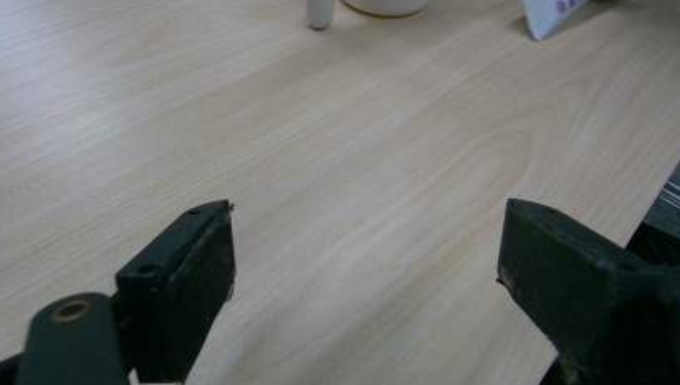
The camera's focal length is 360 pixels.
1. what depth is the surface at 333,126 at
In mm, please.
180
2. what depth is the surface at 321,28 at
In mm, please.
234
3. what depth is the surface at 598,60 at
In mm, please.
239
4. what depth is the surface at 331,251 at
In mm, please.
139
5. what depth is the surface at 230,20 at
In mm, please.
232
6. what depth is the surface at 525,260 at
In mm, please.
85
